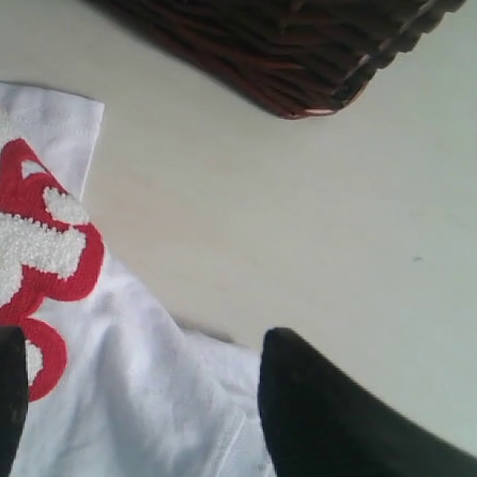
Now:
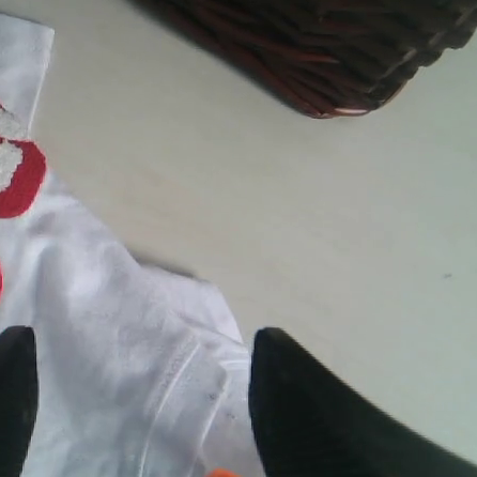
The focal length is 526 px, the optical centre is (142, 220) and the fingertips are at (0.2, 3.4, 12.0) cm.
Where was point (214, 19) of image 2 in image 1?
[191, 36]
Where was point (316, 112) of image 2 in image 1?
[288, 114]
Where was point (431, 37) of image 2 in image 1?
[381, 43]
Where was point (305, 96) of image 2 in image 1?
[277, 100]
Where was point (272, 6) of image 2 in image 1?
[240, 22]
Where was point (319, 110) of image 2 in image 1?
[290, 112]
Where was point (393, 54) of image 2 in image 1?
[349, 59]
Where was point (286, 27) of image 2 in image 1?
[254, 40]
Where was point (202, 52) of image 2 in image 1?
[185, 65]
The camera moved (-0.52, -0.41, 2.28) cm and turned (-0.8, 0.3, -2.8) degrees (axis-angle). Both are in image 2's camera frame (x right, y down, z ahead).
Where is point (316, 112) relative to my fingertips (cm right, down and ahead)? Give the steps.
In image 1: (288, 114)
Lens distortion: small
With the camera's turn undone = (288, 114) rotated by (0.8, -0.3, 2.8) degrees = (291, 114)
Shift in x = 291 - 316 = -25 px
Pixels from centre = 291 - 142 = 149 px
Depth = (focal length * move right - pixels from centre * move ahead) / shift = (526 * (-0.52) - 149 * 2.28) / (-25) = (-273.52 - 339.72) / (-25) = -613.24 / (-25) = 24.5 cm
Right of the camera = (x - centre x) * depth / focal length = (316 - 142) * 24.5 / 526 = 8.1 cm
Down from the camera = (y - centre y) * depth / focal length = (112 - 220) * 24.5 / 526 = -5.0 cm
Offset = (right, down, depth) - fingertips = (8.1, -5.0, 24.5) - (0.2, 3.4, 12.0) = (7.9, -8.4, 12.5) cm
Between the fingers? no
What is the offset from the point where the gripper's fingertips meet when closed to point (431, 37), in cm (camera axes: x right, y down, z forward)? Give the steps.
In image 1: (381, 43)
Lens distortion: small
With the camera's turn undone = (381, 43) rotated by (0.8, -0.3, 2.8) degrees = (387, 47)
Shift in x = 387 - 431 = -44 px
Pixels from centre = 387 - 142 = 245 px
Depth = (focal length * move right - pixels from centre * move ahead) / shift = (526 * (-0.52) - 245 * 2.28) / (-44) = (-273.52 - 558.6) / (-44) = -832.12 / (-44) = 18.9 cm
Right of the camera = (x - centre x) * depth / focal length = (431 - 142) * 18.9 / 526 = 10.4 cm
Down from the camera = (y - centre y) * depth / focal length = (37 - 220) * 18.9 / 526 = -6.6 cm
Offset = (right, down, depth) - fingertips = (10.4, -6.6, 18.9) - (0.2, 3.4, 12.0) = (10.2, -10.0, 6.9) cm
Between the fingers? no
